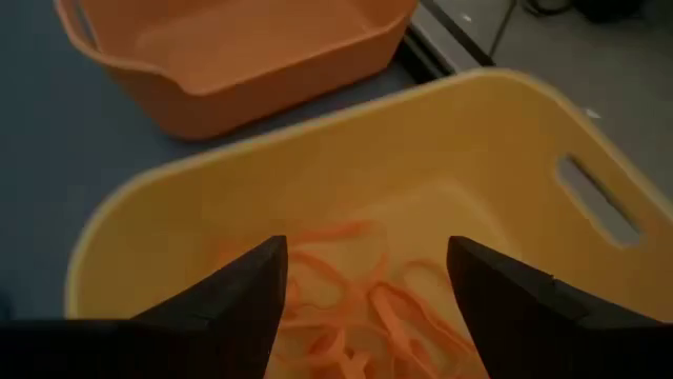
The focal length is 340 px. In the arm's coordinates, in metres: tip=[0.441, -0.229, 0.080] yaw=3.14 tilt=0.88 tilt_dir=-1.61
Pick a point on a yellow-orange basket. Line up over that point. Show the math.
Yellow-orange basket: at (494, 179)
Spot straight below the gripper: (352, 302)
Error right in the picture ≈ 0.083 m
Error up in the picture ≈ 0.065 m
Picture right, in the arm's axes = (cos(yaw), sin(yaw)) = (cos(3.14), sin(3.14)) = (-1.000, 0.002)
Picture up, in the arm's axes = (-sin(yaw), cos(yaw)) = (-0.002, -1.000)
Move = error right × picture right + error up × picture up = 0.083 × (-1.000, 0.002) + 0.065 × (-0.002, -1.000) = (-0.083, -0.065) m
Goal = tip + move = (0.441, -0.229) + (-0.083, -0.065) = (0.358, -0.294) m
Length of the move = √((-0.083)² + (-0.065)²) = 0.105 m
Lined up before moving (within 0.02 m)? 0.105 ≥ 0.02, so no
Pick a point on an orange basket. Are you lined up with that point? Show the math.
Orange basket: at (242, 53)
Spot straight below the gripper: (352, 302)
Error right in the picture ≈ -0.081 m
Error up in the picture ≈ 0.182 m
Picture right, in the arm's axes = (cos(yaw), sin(yaw)) = (cos(3.14), sin(3.14)) = (-1.000, 0.002)
Picture up, in the arm's axes = (-sin(yaw), cos(yaw)) = (-0.002, -1.000)
Move = error right × picture right + error up × picture up = -0.081 × (-1.000, 0.002) + 0.182 × (-0.002, -1.000) = (0.081, -0.182) m
Goal = tip + move = (0.441, -0.229) + (0.081, -0.182) = (0.522, -0.411) m
Length of the move = √(0.081² + (-0.182)²) = 0.199 m
Lined up (within 0.02 m)? 0.199 ≥ 0.02, so no
